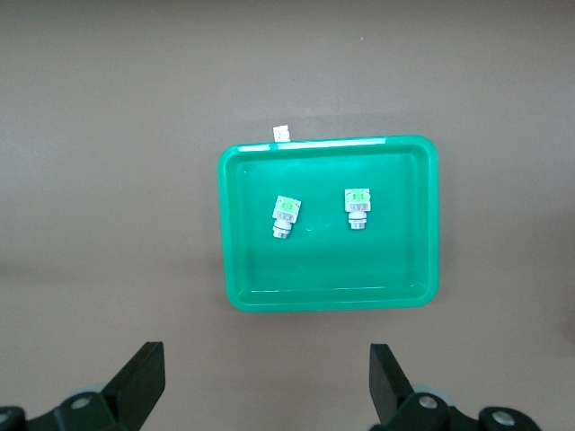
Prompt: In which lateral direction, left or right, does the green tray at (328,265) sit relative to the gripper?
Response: Hmm, right.

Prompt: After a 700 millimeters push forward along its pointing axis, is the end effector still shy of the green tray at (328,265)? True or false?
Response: false

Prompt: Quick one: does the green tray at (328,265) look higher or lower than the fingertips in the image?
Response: The green tray at (328,265) is higher in the image.

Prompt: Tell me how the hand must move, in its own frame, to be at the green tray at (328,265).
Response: Shift 71 millimeters right, 47 millimeters down and 398 millimeters forward.

